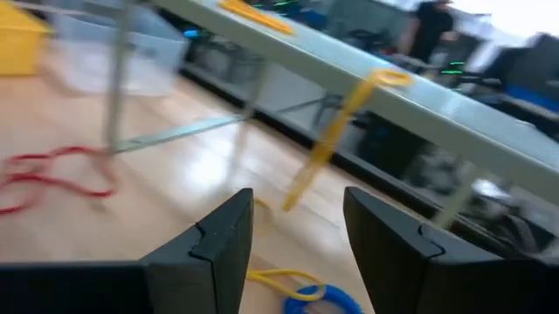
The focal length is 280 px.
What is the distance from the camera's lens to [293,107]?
131.94 inches

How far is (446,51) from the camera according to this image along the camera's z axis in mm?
2848

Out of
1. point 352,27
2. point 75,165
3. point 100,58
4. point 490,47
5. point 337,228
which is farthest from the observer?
point 352,27

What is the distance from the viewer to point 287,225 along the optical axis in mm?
272

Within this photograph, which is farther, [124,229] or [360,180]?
[360,180]

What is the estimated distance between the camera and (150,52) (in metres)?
0.355

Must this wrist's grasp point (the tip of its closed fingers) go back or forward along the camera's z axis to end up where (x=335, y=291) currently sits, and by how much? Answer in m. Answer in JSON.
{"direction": "forward", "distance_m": 0.102}

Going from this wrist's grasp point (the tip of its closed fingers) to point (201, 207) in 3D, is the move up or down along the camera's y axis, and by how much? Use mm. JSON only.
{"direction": "down", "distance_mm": 28}

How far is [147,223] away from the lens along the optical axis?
215 millimetres

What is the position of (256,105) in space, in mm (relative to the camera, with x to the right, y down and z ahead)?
(-35, -81, 460)

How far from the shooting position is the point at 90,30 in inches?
12.19

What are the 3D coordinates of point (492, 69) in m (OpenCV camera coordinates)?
(1.960, -0.786, 2.582)

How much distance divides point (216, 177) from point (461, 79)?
3202 millimetres

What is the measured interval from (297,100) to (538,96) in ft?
7.637

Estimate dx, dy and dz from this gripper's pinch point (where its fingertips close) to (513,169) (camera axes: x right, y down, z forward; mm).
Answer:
(94, -12, 16)

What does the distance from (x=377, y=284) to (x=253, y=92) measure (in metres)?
0.395

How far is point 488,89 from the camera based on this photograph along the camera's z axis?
103.96 inches

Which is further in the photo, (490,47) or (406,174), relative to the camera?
(490,47)

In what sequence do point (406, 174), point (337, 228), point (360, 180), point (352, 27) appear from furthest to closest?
point (352, 27) > point (406, 174) > point (360, 180) > point (337, 228)

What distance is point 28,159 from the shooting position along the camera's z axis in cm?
22.5

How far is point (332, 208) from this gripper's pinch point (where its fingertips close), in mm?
221

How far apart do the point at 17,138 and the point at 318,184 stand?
30.0cm

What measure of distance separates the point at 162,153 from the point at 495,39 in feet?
11.761

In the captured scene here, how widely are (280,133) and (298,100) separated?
3.240 meters

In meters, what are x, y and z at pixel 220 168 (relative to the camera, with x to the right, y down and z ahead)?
(-0.063, 0.015, 0.311)

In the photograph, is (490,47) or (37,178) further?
(490,47)

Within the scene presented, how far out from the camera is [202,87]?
49.1 cm
